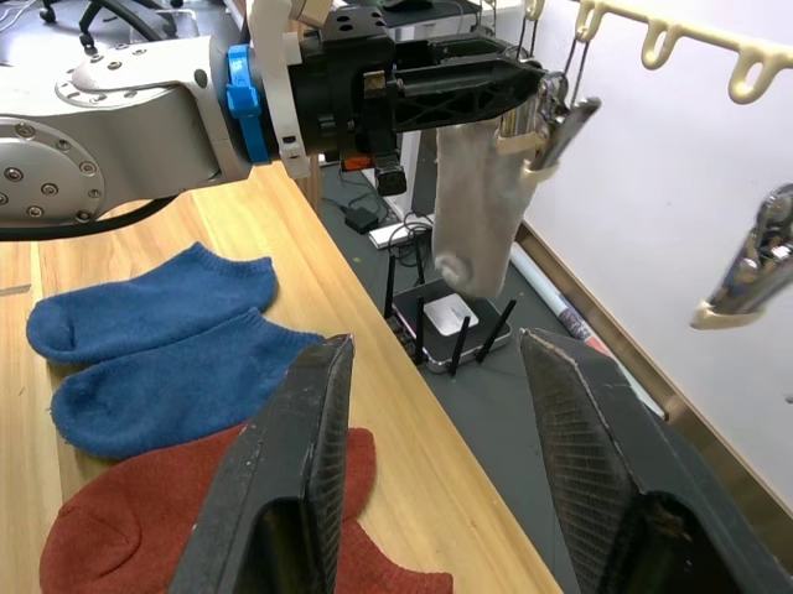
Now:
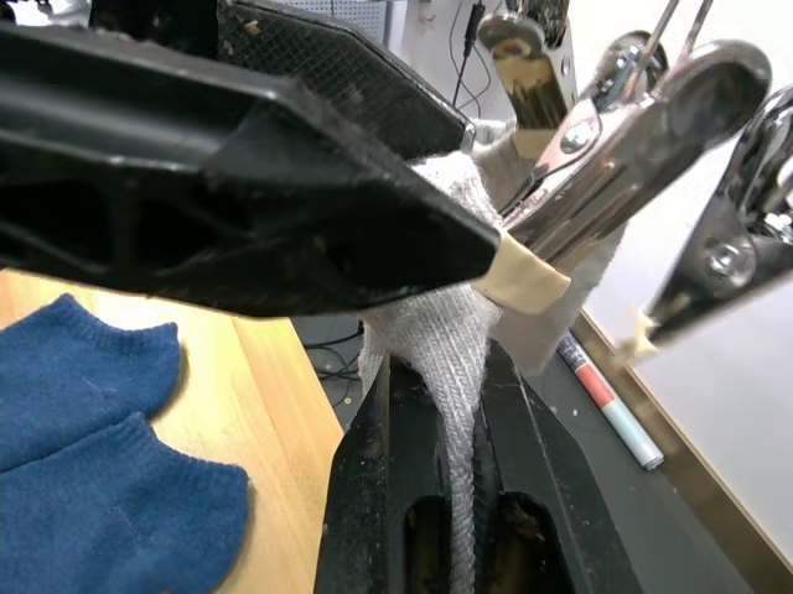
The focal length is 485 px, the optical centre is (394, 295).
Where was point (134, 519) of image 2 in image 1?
[261, 363]
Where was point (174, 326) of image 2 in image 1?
[269, 258]
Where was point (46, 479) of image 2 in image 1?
[205, 343]
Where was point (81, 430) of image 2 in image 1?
[220, 318]
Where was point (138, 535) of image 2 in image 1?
[264, 372]
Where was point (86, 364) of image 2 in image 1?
[214, 284]
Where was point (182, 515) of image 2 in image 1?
[290, 361]
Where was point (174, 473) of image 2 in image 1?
[281, 338]
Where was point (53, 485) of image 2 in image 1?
[210, 347]
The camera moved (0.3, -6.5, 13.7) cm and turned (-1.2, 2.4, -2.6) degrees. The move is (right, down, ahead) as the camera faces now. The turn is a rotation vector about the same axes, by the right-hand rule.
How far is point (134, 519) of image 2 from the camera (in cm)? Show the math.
In image 1: (261, 363)
Lens distortion: small
With the camera's turn undone = (261, 363) rotated by (1.2, -2.4, 2.6) degrees = (237, 347)
Parallax in y = 347 − 519 = -172 px
Pixels from centre = 347 − 295 = 52 px
Depth = (focal length × move down − pixels from centre × move ahead) / parallax = (485 × (-6.5) − 52 × 13.7) / (-172) = (-3152.5 − 712.4) / (-172) = -3864.9 / (-172) = 22.5 cm
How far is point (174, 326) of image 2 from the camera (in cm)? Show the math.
In image 1: (269, 258)
Lens distortion: small
With the camera's turn undone = (269, 258) rotated by (1.2, -2.4, 2.6) degrees = (249, 241)
Parallax in y = 241 − 326 = -85 px
Pixels from centre = 241 − 295 = -54 px
Depth = (focal length × move down − pixels from centre × move ahead) / parallax = (485 × (-6.5) − (-54) × 13.7) / (-85) = (-3152.5 − (-739.8)) / (-85) = -2412.7 / (-85) = 28.4 cm
